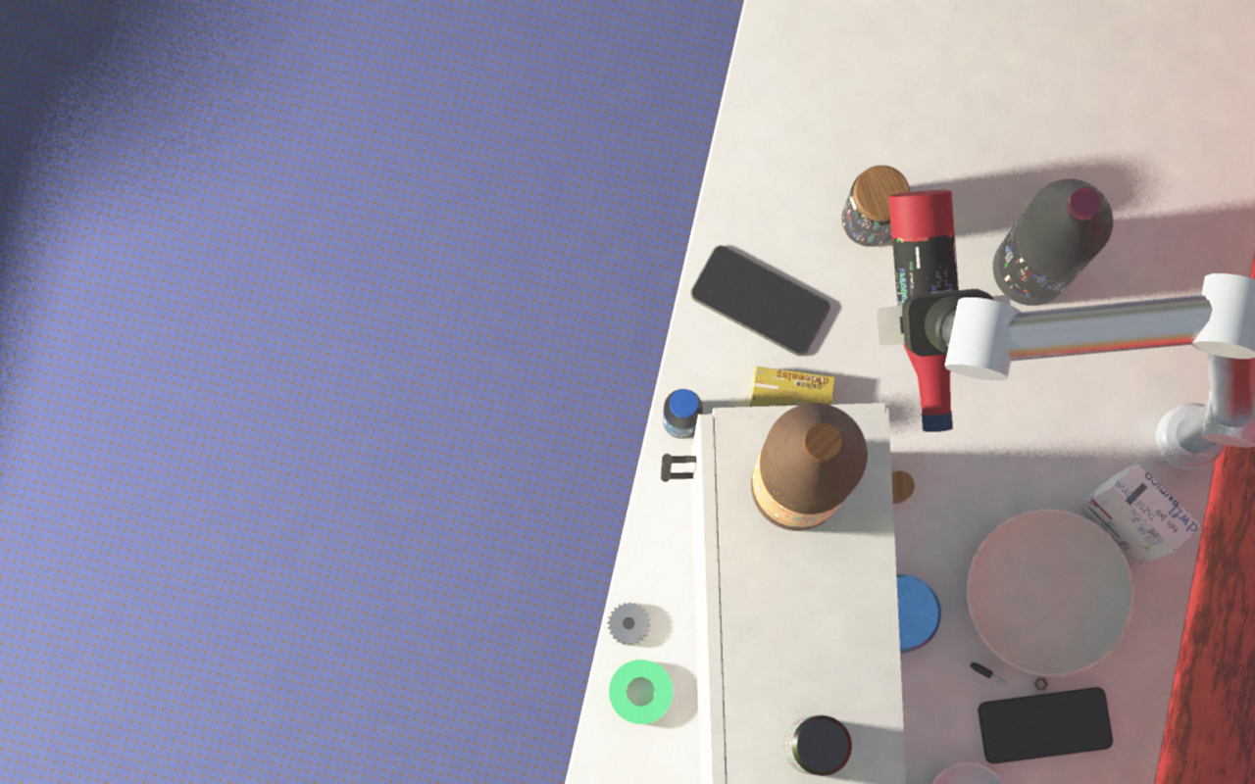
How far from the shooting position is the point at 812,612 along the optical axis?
2119mm

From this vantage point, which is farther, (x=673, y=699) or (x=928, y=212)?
(x=673, y=699)

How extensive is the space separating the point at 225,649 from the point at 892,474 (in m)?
1.30

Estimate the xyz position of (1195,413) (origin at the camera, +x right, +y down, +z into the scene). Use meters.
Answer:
(0.608, 0.023, 2.399)

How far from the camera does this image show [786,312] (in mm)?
2522

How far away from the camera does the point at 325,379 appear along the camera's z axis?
3427mm

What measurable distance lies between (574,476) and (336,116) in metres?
0.68

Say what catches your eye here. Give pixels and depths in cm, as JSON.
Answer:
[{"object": "plug", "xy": [985, 671], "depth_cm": 245.7}, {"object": "gear", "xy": [628, 613], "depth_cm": 246.3}]

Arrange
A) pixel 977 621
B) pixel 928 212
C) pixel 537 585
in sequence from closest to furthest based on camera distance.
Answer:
pixel 928 212
pixel 977 621
pixel 537 585

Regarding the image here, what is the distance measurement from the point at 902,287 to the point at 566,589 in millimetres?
1335

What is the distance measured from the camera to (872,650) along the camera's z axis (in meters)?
2.11

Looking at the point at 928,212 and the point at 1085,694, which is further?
the point at 1085,694

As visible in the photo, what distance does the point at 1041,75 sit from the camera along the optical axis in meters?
2.57

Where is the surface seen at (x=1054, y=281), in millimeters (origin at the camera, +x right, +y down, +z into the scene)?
(456, -118, 2398)

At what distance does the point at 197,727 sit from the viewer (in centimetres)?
334.6

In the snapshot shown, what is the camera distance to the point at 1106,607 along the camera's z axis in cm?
246.1

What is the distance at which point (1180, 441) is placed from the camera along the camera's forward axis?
2459 mm

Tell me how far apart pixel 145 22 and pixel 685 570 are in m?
1.53
